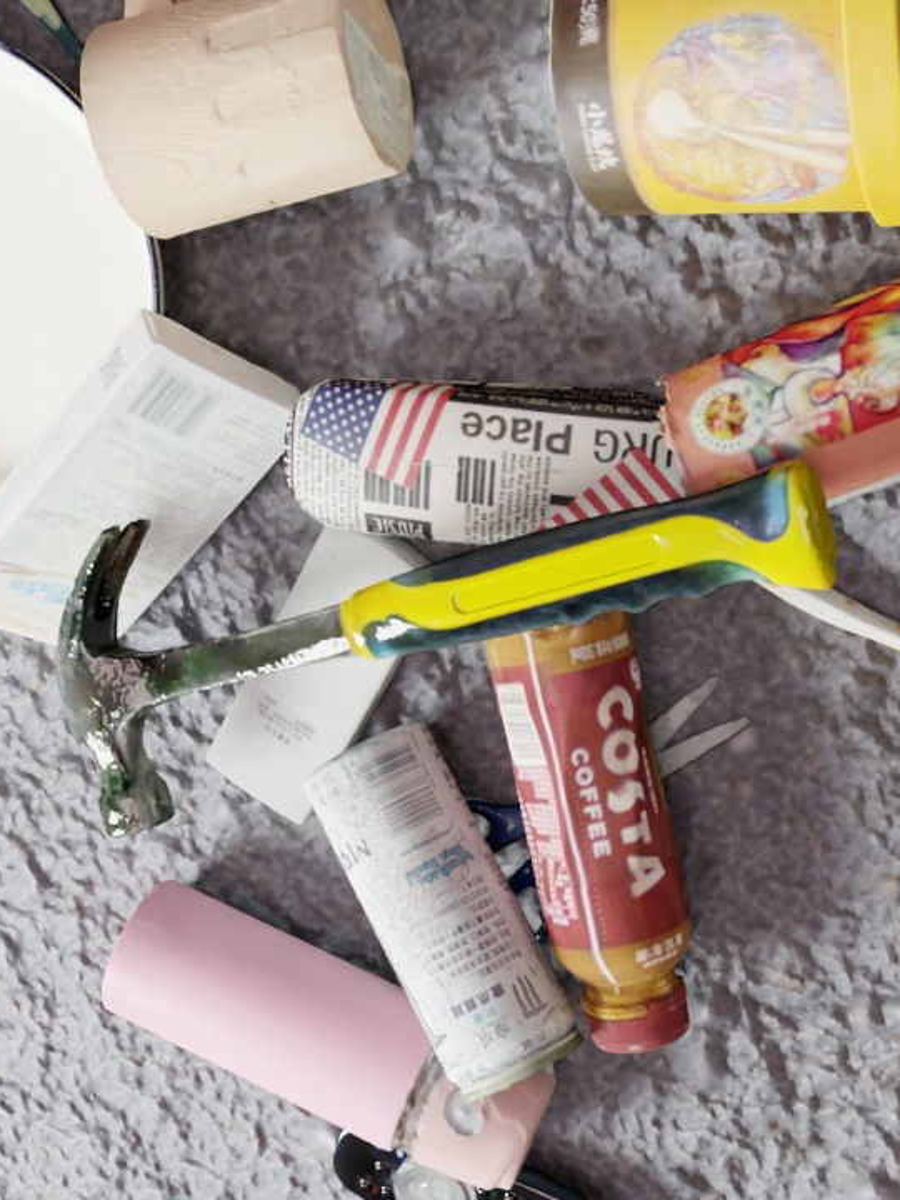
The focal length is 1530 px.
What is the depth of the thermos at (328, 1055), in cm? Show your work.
Edge pixels: (122, 932), (534, 1138)
Real span across the view ≈ 20.4 cm
Apparent span = sqrt((534 - 122)^2 + (1138 - 932)^2) = 461 px
Depth = focal length * real span / apparent span = 1530 * 20.4 / 461 = 67.7 cm
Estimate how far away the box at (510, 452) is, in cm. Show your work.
Edge pixels: (285, 458), (681, 470)
Real span across the view ≈ 15.8 cm
Apparent span = sqrt((681 - 285)^2 + (470 - 458)^2) = 396 px
Depth = focal length * real span / apparent span = 1530 * 15.8 / 396 = 61.0 cm
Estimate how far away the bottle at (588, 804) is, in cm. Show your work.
Edge pixels: (554, 628), (646, 1052)
Real span across the view ≈ 17.2 cm
Apparent span = sqrt((646 - 554)^2 + (1052 - 628)^2) = 434 px
Depth = focal length * real span / apparent span = 1530 * 17.2 / 434 = 60.6 cm
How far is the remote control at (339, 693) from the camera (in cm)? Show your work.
Edge pixels: (396, 539), (253, 798)
Real span across the view ≈ 12.8 cm
Apparent span = sqrt((396 - 253)^2 + (798 - 539)^2) = 296 px
Depth = focal length * real span / apparent span = 1530 * 12.8 / 296 = 66.2 cm
